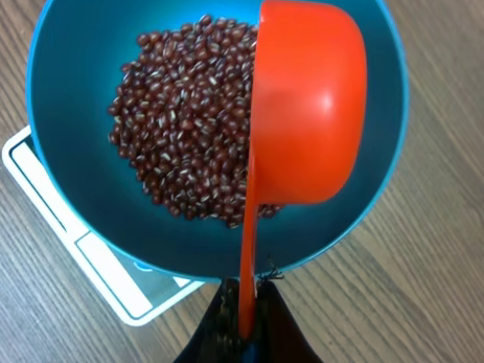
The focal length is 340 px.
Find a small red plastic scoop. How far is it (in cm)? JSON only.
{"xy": [308, 87], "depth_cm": 9.1}
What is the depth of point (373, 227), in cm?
25.8
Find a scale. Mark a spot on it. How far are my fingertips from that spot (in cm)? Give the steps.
Where the fingertips would meet: at (255, 297), depth ≈ 9.5 cm
Scale: at (139, 291), depth ≈ 22.5 cm
Ahead = object depth - fingertip depth = 22.5 - 9.5 = 13.0 cm
Right of the fingertips ≈ -7.8 cm
Down from the fingertips ≈ 4.4 cm
Total distance = √(ahead² + right² + down²) = √(13.0² + (-7.8)² + 4.4²) = 15.8 cm
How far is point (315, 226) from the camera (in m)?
0.170
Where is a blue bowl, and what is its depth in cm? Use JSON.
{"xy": [95, 17], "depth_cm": 16.3}
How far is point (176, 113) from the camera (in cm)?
19.2
